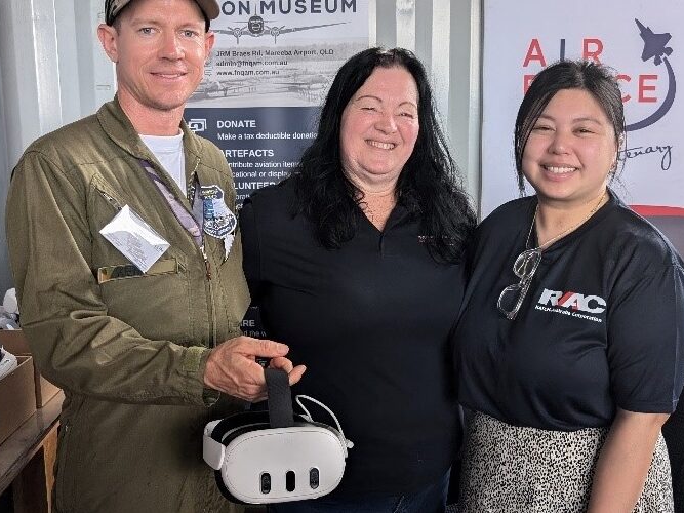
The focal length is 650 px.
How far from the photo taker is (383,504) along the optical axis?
1.50 metres

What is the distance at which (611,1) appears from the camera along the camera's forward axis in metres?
2.33

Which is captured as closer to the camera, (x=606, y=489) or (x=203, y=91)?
(x=606, y=489)

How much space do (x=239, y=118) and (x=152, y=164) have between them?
3.72 ft

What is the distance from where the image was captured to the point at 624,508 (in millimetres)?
1283

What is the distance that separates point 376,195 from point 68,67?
1.49 meters

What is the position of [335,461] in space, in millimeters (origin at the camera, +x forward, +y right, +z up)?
(1182, -11, -369)

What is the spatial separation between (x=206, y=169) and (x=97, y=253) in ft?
1.17

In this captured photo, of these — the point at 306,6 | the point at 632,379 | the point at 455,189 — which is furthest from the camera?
the point at 306,6

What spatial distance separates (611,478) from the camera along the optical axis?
4.19 ft

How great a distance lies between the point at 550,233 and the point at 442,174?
15.3 inches

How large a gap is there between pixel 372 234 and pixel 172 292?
0.47 metres

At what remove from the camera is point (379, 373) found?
1.47m

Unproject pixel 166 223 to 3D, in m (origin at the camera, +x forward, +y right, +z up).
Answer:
(1.39, -0.37, 0.07)

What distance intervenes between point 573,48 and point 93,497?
2108mm

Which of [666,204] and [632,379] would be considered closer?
[632,379]

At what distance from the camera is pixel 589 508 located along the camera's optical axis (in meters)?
1.31

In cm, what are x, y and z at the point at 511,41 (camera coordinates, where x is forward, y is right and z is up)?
(239, 62, 79)

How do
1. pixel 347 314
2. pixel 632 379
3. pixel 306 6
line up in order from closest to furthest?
pixel 632 379
pixel 347 314
pixel 306 6

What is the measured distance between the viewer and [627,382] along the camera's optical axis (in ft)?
4.11

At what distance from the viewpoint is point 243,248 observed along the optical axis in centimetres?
158

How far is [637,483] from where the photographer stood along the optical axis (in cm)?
129
